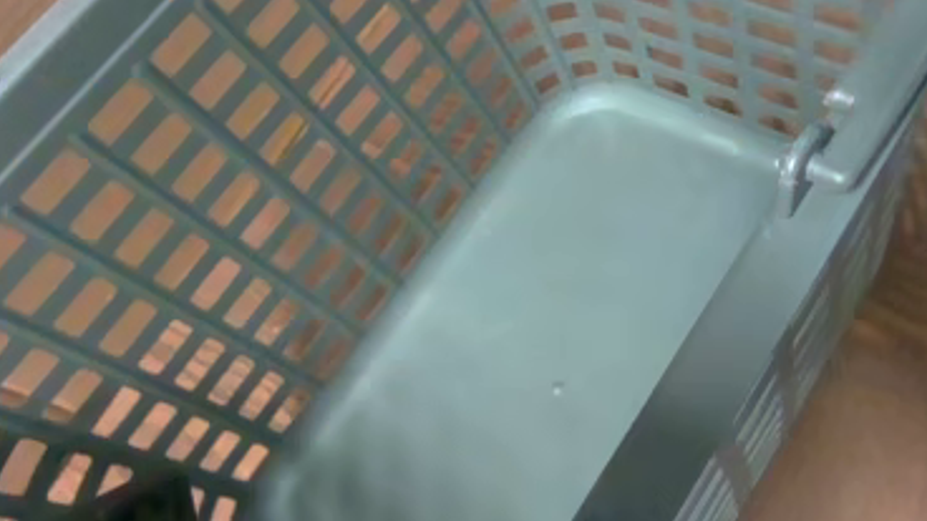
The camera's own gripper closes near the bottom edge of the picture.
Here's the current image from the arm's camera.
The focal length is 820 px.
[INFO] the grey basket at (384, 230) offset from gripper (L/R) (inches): left: 4.3
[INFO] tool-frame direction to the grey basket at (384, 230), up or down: down
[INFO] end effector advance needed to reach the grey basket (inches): 13.4
